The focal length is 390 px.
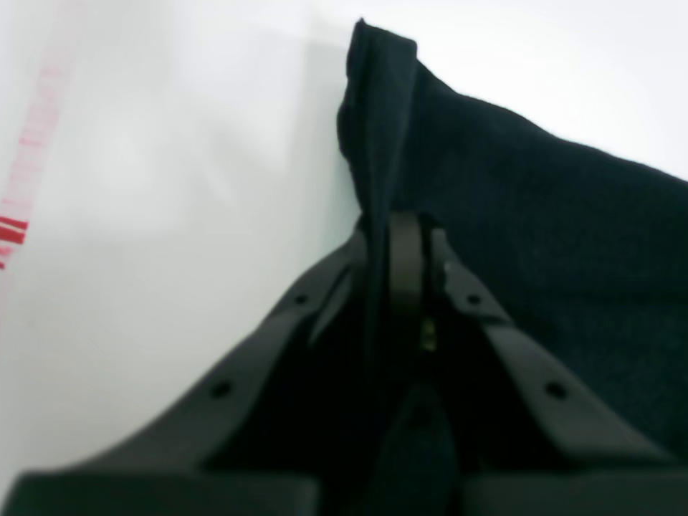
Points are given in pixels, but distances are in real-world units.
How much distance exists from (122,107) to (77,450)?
10.0 cm

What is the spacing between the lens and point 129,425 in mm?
113

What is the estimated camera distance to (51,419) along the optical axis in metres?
0.12

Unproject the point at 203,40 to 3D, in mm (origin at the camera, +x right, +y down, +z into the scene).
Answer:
(-44, -70, 132)

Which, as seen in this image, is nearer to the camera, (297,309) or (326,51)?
(297,309)

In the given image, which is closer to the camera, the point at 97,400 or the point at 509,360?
the point at 509,360

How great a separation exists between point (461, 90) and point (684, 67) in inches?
3.13

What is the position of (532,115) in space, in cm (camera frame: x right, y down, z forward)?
(6.3, -4.7, 12.3)

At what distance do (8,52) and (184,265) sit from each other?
0.09 m

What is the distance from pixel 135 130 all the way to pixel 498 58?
118 millimetres

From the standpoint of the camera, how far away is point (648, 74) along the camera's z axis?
121 mm

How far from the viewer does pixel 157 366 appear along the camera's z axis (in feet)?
0.38

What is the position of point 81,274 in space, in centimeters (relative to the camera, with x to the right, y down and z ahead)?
(-7.4, 0.5, 12.1)

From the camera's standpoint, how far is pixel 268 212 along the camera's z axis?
12.0 cm

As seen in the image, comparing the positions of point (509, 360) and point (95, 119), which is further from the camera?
point (95, 119)

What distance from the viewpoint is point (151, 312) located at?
4.64 inches

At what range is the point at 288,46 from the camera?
0.13 m

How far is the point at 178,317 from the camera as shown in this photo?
0.12 m

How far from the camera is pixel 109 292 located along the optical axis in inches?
4.71

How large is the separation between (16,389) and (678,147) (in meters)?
0.21

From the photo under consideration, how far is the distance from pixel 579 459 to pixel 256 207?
0.334 ft
